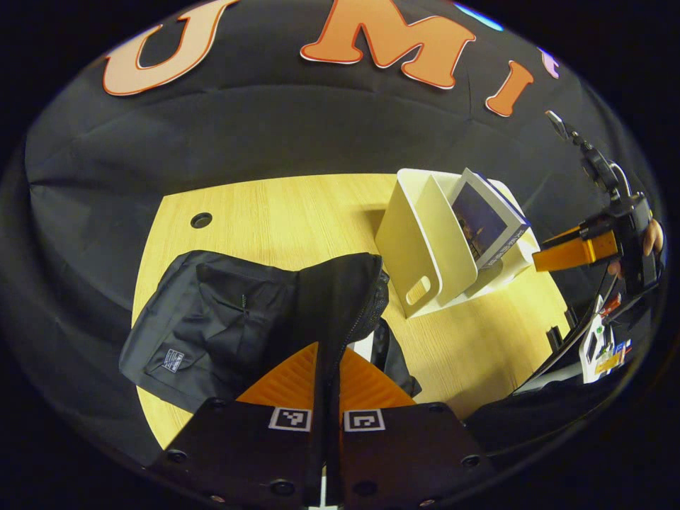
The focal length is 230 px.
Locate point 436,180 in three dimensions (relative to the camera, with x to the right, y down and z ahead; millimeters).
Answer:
(195, -167, 402)

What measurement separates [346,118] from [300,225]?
30.7 cm

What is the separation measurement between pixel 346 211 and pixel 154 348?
0.519 meters

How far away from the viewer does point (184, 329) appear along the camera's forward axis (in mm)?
262

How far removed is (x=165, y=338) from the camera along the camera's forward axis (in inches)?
9.72

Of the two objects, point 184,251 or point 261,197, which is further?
point 261,197

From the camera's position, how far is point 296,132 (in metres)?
0.444

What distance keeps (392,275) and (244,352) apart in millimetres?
316

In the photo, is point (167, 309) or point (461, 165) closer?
point (167, 309)

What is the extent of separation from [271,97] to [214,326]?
19.12 inches

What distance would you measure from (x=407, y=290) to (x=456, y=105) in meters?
0.571

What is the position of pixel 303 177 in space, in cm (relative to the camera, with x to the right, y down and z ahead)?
(-10.1, -25.0, 60.3)

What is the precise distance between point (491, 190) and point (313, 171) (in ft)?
1.499

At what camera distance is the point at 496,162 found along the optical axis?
672 millimetres

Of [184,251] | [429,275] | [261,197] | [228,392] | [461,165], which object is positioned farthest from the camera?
[461,165]

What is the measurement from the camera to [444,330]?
395 millimetres

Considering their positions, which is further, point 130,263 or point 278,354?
point 130,263

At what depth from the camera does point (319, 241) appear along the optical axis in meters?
0.478

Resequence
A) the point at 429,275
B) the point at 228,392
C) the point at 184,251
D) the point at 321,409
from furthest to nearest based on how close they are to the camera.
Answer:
1. the point at 184,251
2. the point at 429,275
3. the point at 228,392
4. the point at 321,409

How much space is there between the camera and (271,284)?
0.340 m

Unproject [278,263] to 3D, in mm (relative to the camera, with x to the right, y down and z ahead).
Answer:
(-119, 18, 428)

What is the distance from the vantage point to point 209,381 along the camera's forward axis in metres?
0.227

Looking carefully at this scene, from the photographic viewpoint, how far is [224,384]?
0.233 m
